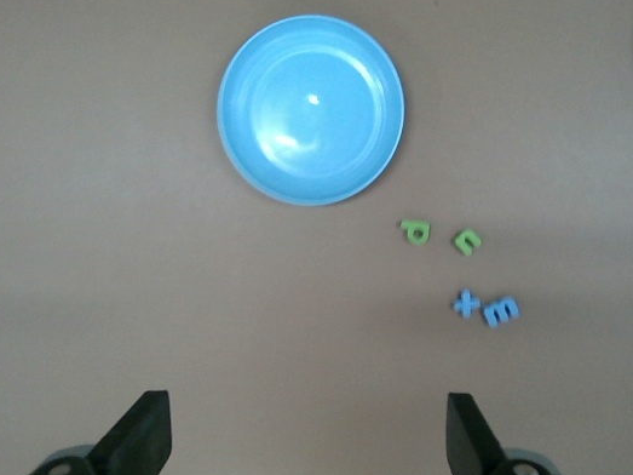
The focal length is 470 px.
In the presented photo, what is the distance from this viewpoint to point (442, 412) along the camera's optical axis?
1.801 ft

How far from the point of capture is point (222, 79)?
529 millimetres

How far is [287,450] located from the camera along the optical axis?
22.12 inches

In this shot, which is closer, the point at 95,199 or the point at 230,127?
the point at 230,127

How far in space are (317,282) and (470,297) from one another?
0.581 ft

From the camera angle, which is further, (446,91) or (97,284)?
(97,284)

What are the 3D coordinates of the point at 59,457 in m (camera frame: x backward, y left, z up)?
(-0.111, 0.060, -0.051)

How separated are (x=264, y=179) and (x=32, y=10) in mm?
321

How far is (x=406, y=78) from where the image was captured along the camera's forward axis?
0.519 metres

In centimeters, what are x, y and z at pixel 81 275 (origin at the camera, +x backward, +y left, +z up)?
(-55.6, 27.3, -4.4)

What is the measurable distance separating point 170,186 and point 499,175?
1.229ft

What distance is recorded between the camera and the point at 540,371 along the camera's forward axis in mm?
539

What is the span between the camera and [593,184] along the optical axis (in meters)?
0.519

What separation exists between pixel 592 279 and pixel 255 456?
0.450 meters

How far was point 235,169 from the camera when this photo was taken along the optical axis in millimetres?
537

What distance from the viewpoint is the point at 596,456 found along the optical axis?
544mm

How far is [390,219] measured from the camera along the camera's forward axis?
0.533 m

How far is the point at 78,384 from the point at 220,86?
0.387m

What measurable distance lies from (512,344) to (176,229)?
0.414 m

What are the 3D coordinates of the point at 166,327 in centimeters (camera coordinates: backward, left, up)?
(-55.7, 17.5, -10.6)
